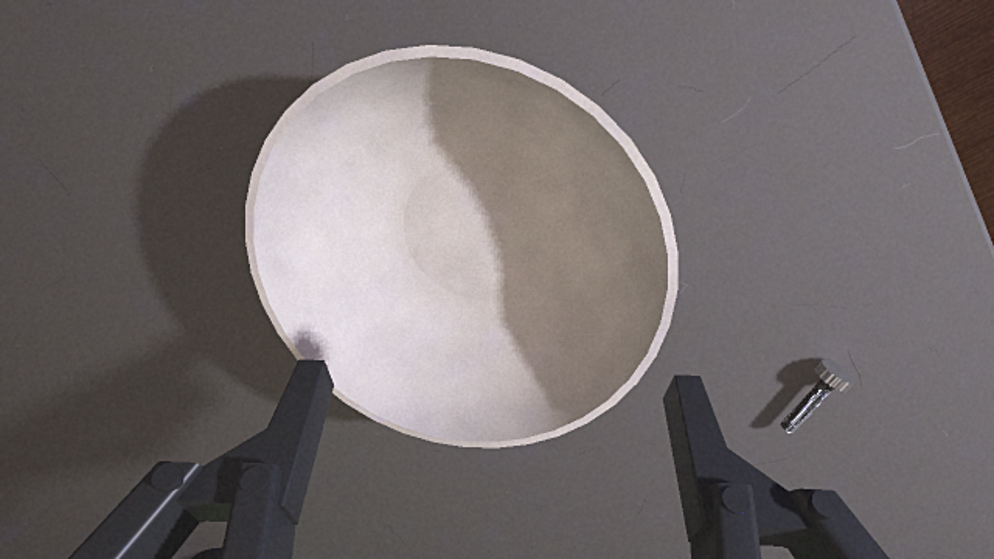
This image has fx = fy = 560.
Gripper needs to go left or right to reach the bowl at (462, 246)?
left

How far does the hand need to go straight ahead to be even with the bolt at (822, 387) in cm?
5.7

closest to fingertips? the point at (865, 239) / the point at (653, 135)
point at (653, 135)

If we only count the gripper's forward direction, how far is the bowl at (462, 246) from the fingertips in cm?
9.7

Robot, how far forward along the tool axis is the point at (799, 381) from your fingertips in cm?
6.4

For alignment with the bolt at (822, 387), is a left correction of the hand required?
no

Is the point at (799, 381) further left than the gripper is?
no

